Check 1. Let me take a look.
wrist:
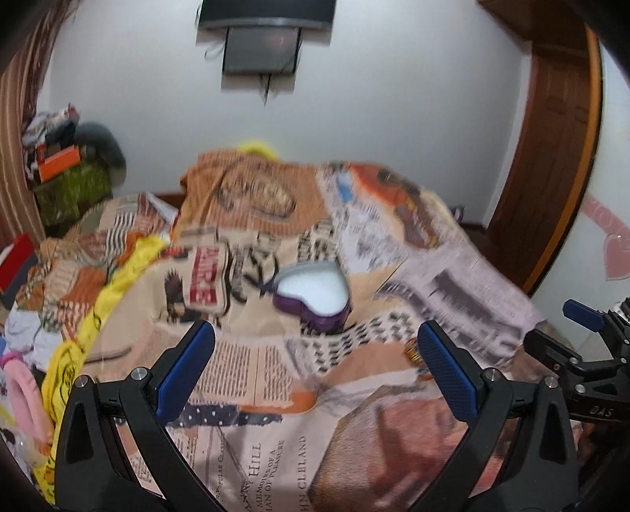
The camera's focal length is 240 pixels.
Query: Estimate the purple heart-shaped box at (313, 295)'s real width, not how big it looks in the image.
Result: 9.4 centimetres.
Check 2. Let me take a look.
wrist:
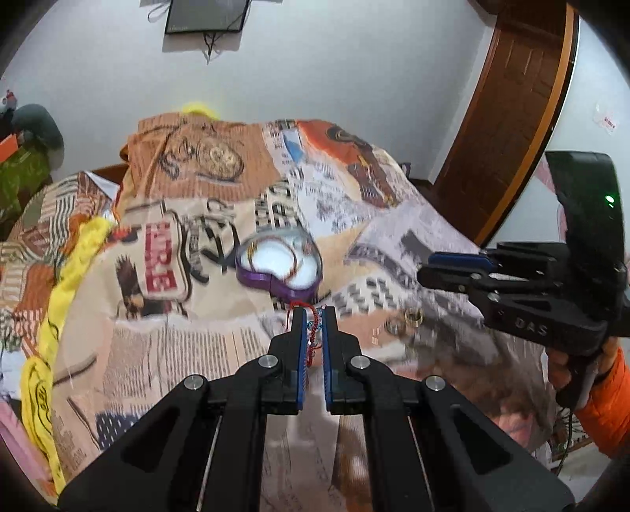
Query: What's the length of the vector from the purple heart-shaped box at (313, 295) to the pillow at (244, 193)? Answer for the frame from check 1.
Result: 36.8 centimetres.
